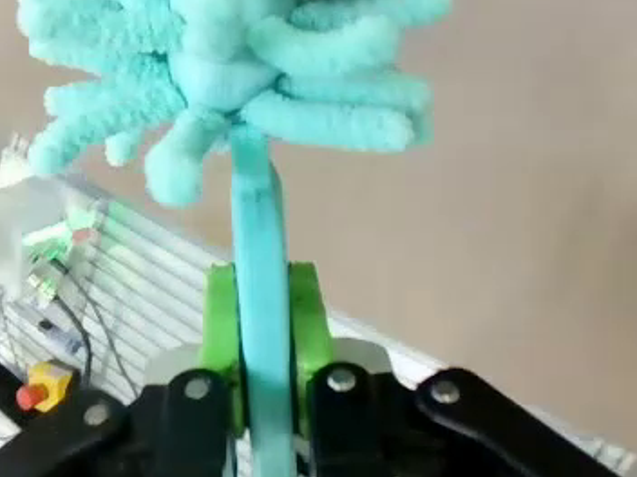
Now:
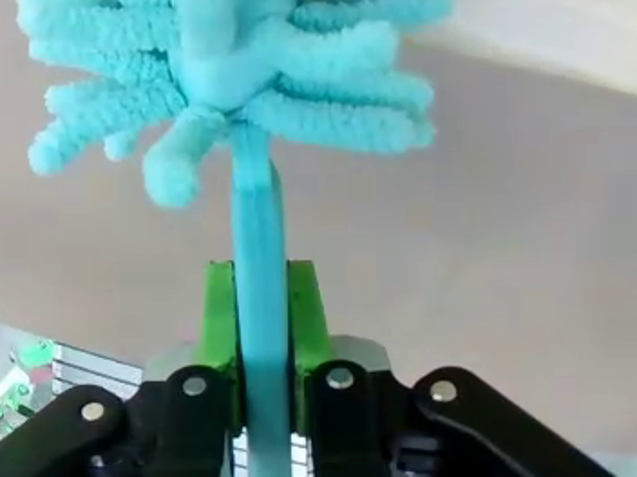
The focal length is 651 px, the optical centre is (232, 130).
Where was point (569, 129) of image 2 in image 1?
[504, 26]
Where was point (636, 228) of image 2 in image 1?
[569, 139]
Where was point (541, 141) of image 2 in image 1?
[478, 35]
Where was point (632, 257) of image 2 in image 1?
[565, 170]
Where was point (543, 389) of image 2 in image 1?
[464, 300]
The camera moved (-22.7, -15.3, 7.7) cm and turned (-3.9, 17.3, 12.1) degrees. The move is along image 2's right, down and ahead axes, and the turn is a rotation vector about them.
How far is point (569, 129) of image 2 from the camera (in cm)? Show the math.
In image 1: (504, 26)
Lens distortion: too large to triangulate
Estimated depth ≈ 47.4 cm
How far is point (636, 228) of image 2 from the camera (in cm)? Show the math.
In image 1: (569, 139)
Lens distortion: too large to triangulate
Estimated depth ≈ 47.4 cm
